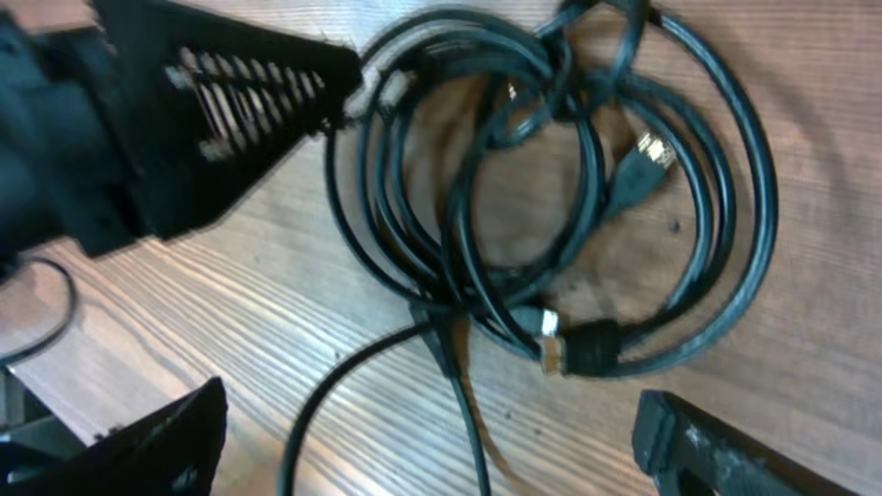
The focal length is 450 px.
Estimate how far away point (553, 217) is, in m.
0.199
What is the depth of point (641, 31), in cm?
16.7
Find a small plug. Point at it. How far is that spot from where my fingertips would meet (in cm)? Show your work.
Where the fingertips would meet: at (435, 410), depth ≈ 9.5 cm
Small plug: at (641, 171), depth ≈ 17.1 cm
Ahead = object depth − fingertip depth = 17.1 − 9.5 = 7.6 cm
Right of the fingertips ≈ 7.9 cm
Down from the fingertips ≈ -6.4 cm
Distance = √(ahead² + right² + down²) = √(7.6² + 7.9² + (-6.4)²) = 12.7 cm
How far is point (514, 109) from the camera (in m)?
0.189
